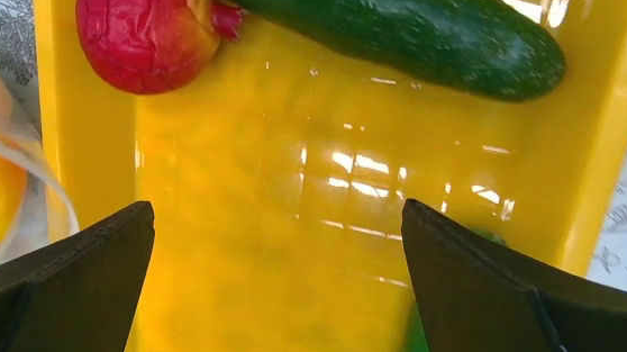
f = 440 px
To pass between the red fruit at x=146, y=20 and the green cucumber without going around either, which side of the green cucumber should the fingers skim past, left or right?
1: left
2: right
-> 1
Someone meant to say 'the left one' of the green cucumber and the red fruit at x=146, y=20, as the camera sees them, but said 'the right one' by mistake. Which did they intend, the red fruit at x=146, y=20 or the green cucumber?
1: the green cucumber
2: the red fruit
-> 2
